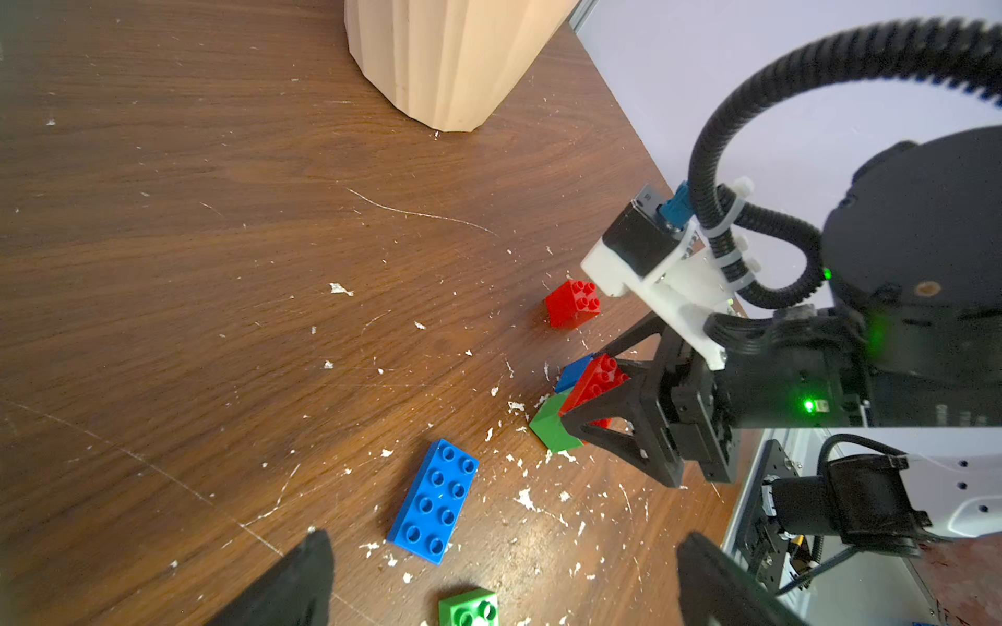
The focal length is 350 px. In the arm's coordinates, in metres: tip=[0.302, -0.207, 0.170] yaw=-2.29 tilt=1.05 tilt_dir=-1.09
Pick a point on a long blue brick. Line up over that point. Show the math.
Long blue brick: at (422, 529)
Spot straight below the gripper: (368, 531)
Error right in the image ≈ 0.027 m
Error up in the image ≈ 0.001 m
Image right, in the arm's axes = (cos(yaw), sin(yaw)) = (cos(-2.29), sin(-2.29)) = (-0.659, -0.752)
Image up, in the arm's axes = (-sin(yaw), cos(yaw)) = (0.752, -0.659)
Move = error right · image right + error up · image up = 0.027 · (-0.659, -0.752) + 0.001 · (0.752, -0.659) = (-0.017, -0.021) m
Target = tip + move = (0.302, -0.207) + (-0.017, -0.021) = (0.285, -0.228) m
Length of the move = √((-0.017)² + (-0.021)²) = 0.027 m
Lined up to begin with (within 0.02 m)? 0.027 ≥ 0.02, so no
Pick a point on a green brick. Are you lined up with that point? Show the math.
Green brick: at (457, 605)
Spot straight below the gripper: (368, 531)
Error right in the image ≈ 0.053 m
Error up in the image ≈ -0.036 m
Image right, in the arm's axes = (cos(yaw), sin(yaw)) = (cos(-2.29), sin(-2.29)) = (-0.659, -0.752)
Image up, in the arm's axes = (-sin(yaw), cos(yaw)) = (0.752, -0.659)
Move = error right · image right + error up · image up = 0.053 · (-0.659, -0.752) + (-0.036) · (0.752, -0.659) = (-0.062, -0.016) m
Target = tip + move = (0.302, -0.207) + (-0.062, -0.016) = (0.240, -0.223) m
Length of the move = √((-0.062)² + (-0.016)²) = 0.064 m
Lined up (within 0.02 m)? 0.064 ≥ 0.02, so no
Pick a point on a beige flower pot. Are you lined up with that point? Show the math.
Beige flower pot: at (443, 55)
Spot straight below the gripper: (368, 531)
Error right in the image ≈ -0.013 m (measured in the arm's xy plane; from this camera angle, the point appears right of the landing spot)
Error up in the image ≈ 0.317 m
Image right, in the arm's axes = (cos(yaw), sin(yaw)) = (cos(-2.29), sin(-2.29)) = (-0.659, -0.752)
Image up, in the arm's axes = (-sin(yaw), cos(yaw)) = (0.752, -0.659)
Move = error right · image right + error up · image up = -0.013 · (-0.659, -0.752) + 0.317 · (0.752, -0.659) = (0.247, -0.199) m
Target = tip + move = (0.302, -0.207) + (0.247, -0.199) = (0.549, -0.406) m
Length of the move = √(0.247² + (-0.199)²) = 0.317 m
Lined up (within 0.02 m)? 0.317 ≥ 0.02, so no
